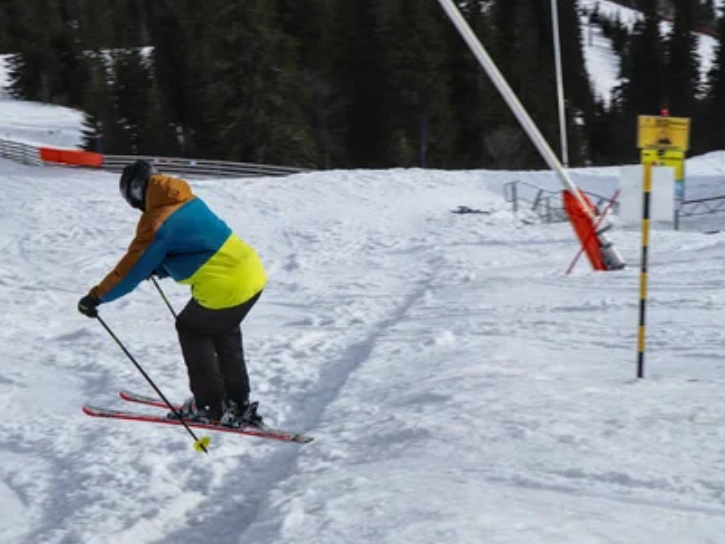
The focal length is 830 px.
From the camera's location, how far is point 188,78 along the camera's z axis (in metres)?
52.7

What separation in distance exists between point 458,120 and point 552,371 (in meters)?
45.4

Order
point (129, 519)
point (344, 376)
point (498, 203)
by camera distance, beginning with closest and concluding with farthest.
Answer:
point (129, 519), point (344, 376), point (498, 203)

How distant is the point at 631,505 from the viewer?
4.42 metres

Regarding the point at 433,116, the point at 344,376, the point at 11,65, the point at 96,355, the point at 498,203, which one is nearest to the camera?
the point at 344,376

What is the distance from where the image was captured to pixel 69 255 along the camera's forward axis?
50.2 feet

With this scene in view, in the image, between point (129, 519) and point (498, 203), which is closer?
point (129, 519)

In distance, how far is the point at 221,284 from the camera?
567 centimetres

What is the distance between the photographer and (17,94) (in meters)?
59.7

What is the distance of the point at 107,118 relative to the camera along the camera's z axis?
49.9 meters

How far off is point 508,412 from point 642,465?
1.16m

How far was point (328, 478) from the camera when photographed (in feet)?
17.5

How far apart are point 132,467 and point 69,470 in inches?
21.4

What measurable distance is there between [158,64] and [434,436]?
5575 cm

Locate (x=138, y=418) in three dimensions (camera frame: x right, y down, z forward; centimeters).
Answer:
(-179, 117, 662)

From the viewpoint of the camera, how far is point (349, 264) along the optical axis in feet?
44.9

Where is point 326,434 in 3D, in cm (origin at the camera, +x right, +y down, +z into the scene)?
(-27, 122, 618)

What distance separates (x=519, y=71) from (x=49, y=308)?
152ft

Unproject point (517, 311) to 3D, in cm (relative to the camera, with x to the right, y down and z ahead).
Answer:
(173, 44, 923)

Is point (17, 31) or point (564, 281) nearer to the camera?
point (564, 281)

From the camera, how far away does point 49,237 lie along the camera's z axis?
654 inches

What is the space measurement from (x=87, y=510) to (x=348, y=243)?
10.4 m

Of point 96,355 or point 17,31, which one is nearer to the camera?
point 96,355
